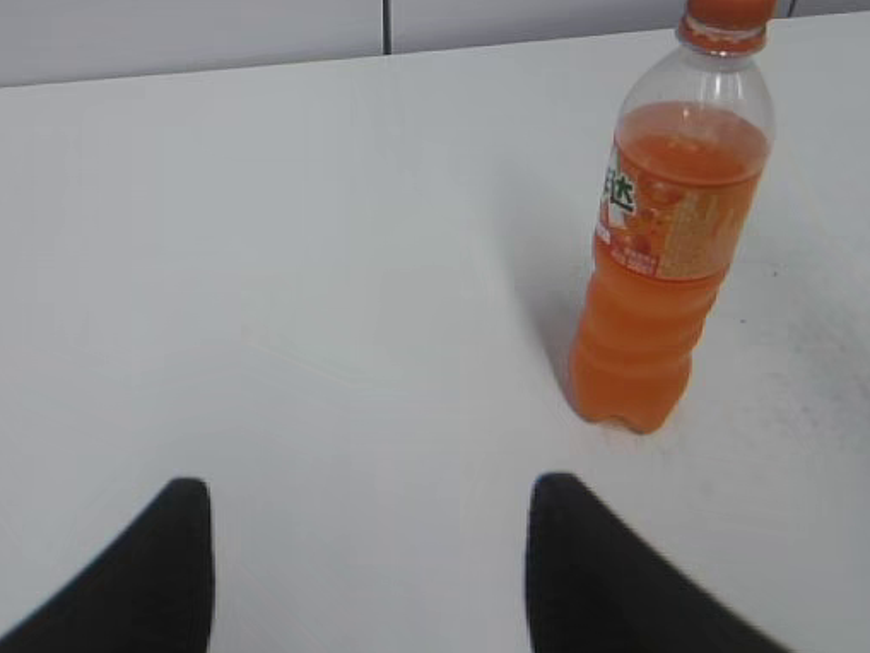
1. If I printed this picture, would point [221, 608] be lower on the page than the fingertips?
Yes.
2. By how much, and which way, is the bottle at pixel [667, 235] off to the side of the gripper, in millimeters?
For the bottle at pixel [667, 235]: 126 mm to the right.
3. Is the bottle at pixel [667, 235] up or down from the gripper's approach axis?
For pointing at the bottle at pixel [667, 235], the required vertical shift in gripper coordinates is down.
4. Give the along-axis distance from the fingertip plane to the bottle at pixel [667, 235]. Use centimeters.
About 23.4 cm, forward only.
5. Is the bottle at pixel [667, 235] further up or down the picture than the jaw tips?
The bottle at pixel [667, 235] is further up in the picture.
